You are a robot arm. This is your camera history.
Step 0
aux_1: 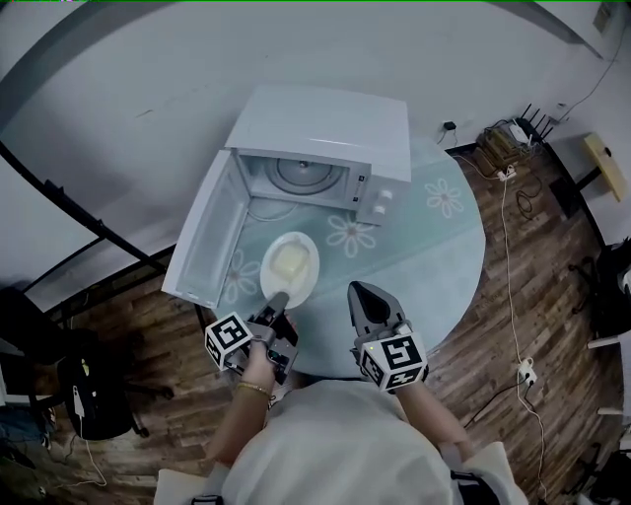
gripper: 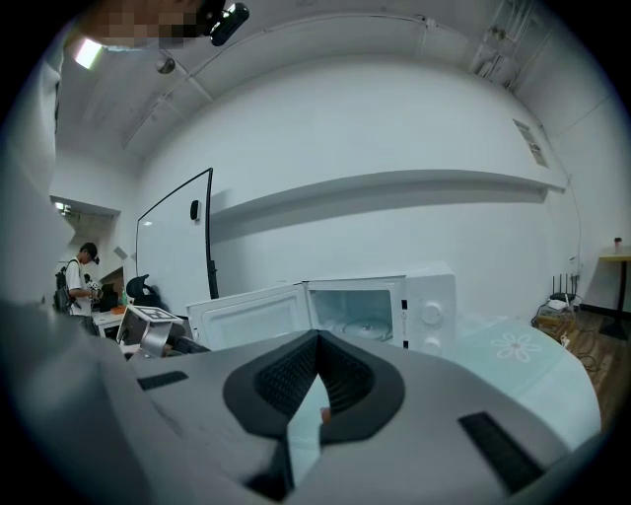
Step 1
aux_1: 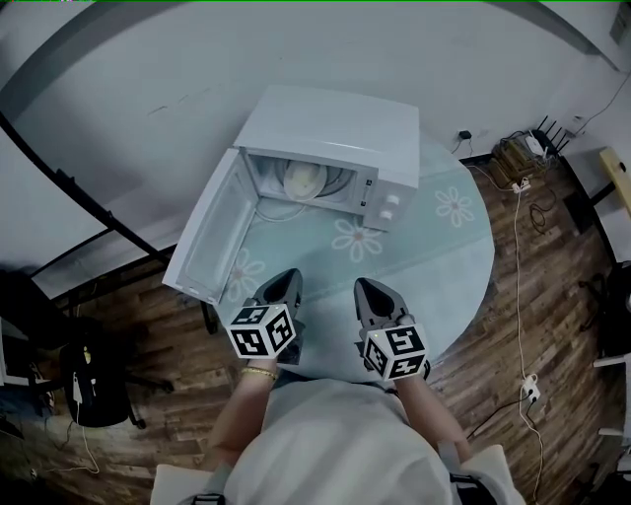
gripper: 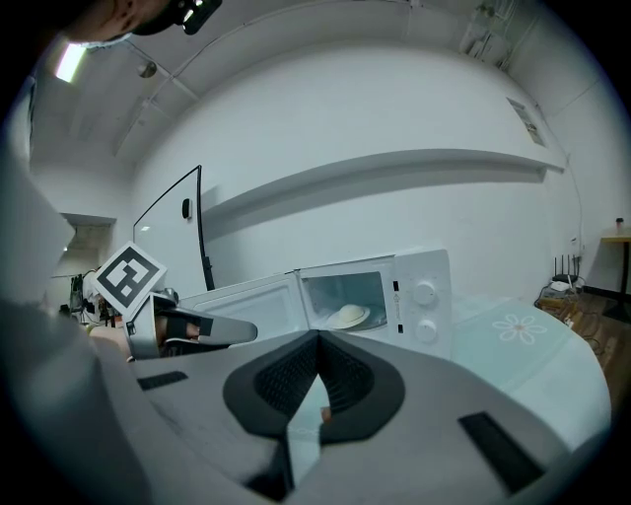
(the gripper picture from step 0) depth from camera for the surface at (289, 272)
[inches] 36.6 inches.
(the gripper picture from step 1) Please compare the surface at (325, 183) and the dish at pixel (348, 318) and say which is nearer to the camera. The dish at pixel (348, 318).
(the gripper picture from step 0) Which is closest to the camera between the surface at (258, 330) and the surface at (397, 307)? The surface at (397, 307).
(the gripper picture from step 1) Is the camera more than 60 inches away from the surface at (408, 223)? No.
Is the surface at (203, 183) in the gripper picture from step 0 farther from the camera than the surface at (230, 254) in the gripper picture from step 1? No.
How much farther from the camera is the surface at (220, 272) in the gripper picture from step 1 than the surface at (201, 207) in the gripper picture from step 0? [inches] 12.0 inches.
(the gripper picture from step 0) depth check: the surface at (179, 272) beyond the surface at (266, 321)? Yes.
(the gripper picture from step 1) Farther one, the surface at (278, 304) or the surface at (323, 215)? The surface at (323, 215).
